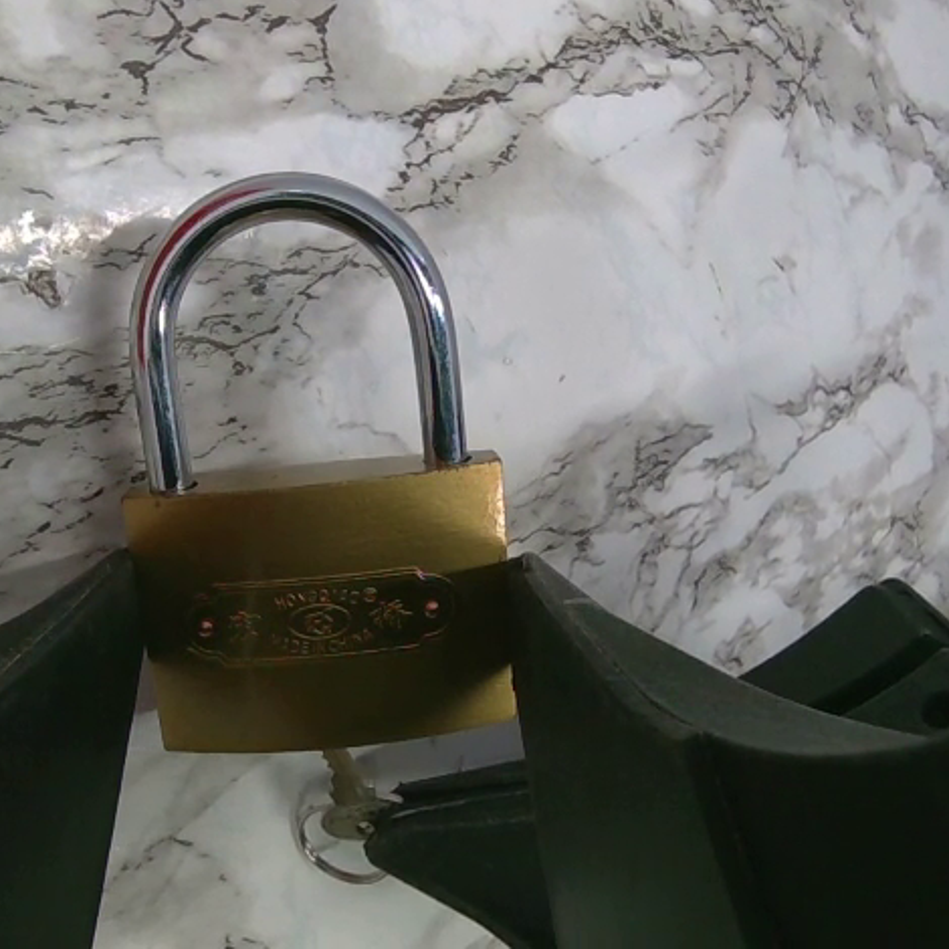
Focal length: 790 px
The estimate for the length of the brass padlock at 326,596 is 0.099 meters.
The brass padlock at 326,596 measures 0.055 meters across.
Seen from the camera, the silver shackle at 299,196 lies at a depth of 0.131 meters.
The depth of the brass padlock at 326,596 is 0.136 meters.
